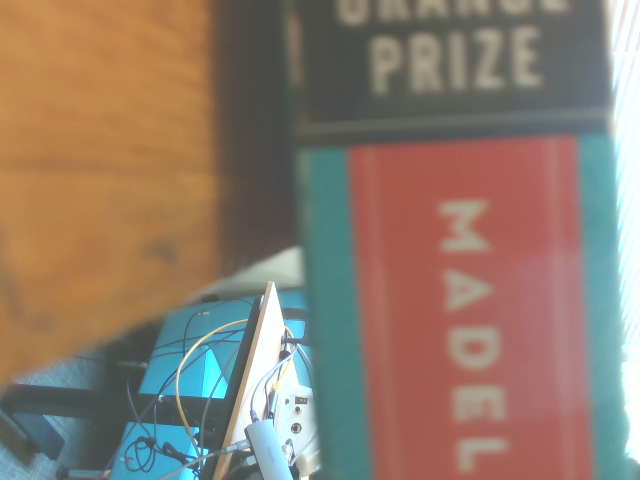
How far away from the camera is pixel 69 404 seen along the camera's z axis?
1.43 meters

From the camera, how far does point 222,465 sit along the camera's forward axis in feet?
3.15

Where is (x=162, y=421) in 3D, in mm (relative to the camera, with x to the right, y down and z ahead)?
(-353, 416, 1357)

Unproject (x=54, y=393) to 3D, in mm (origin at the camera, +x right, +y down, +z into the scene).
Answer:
(-639, 382, 1467)

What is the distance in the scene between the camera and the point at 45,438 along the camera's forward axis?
5.347 ft

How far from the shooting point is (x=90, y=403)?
1.42m

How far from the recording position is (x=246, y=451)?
3.236 ft

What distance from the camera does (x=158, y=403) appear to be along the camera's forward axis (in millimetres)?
1380

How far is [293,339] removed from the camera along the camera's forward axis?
4.439 ft

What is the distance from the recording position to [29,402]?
1476mm

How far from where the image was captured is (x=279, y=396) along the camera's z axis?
4.097 feet
